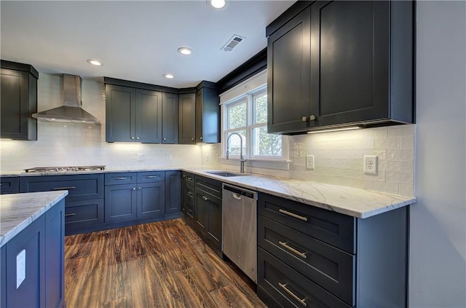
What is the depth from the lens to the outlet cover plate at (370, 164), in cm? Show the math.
Edge pixels: (370, 155), (370, 175)
Actual size parallel to the image plane ≈ 14.2 cm
Size in the image = 175 - 155 = 20 px
Focal length ≈ 210 px
Depth = focal length * actual size / size in the image = 210 * 14.2 / 20 = 149.1 cm
